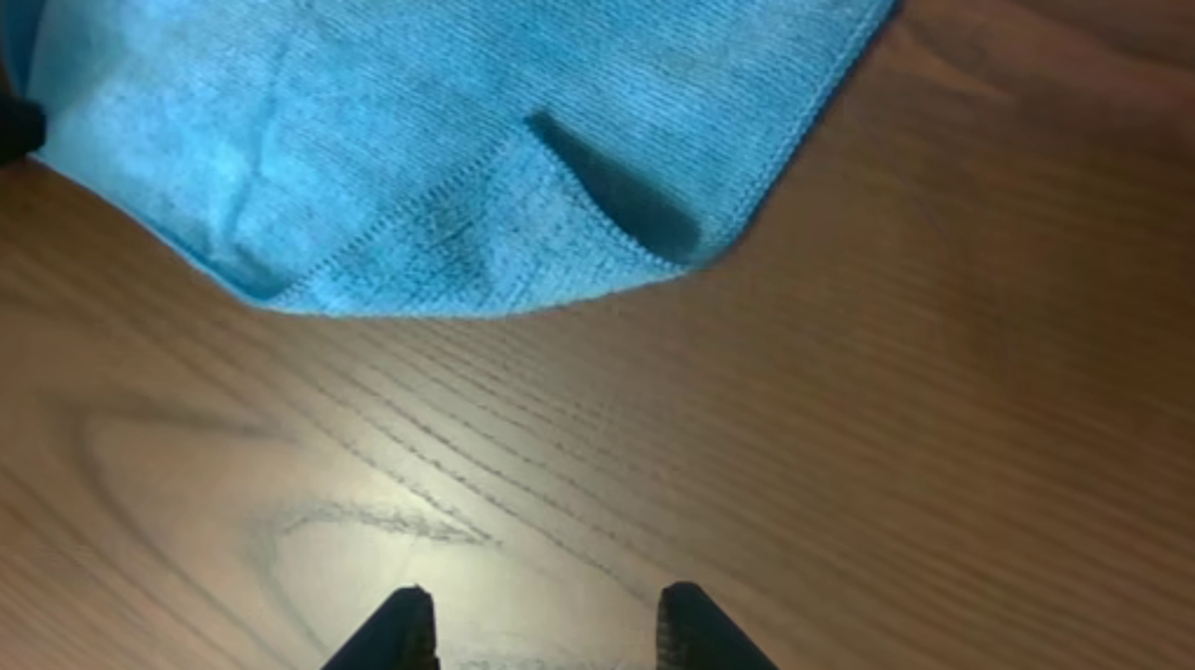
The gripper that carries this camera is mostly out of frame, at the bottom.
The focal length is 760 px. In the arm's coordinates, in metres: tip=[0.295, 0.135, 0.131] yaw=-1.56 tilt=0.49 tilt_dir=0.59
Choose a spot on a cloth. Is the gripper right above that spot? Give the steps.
Cloth: pixel (415, 130)
Where the gripper would land: (669, 467)
Error right in the image ≈ -0.082 m
Error up in the image ≈ 0.107 m
Image right, in the arm's axes = (cos(yaw), sin(yaw)) = (cos(-1.56), sin(-1.56)) = (0.011, -1.000)
Image up, in the arm's axes = (-sin(yaw), cos(yaw)) = (1.000, 0.011)
Move = error right × image right + error up × image up = -0.082 × (0.011, -1.000) + 0.107 × (1.000, 0.011) = (0.106, 0.083) m
New position = tip + move = (0.295, 0.135) + (0.106, 0.083) = (0.401, 0.218) m
Length of the move = √(0.106² + 0.083²) = 0.135 m
Lined up (within 0.02 m)? 0.135 ≥ 0.02, so no
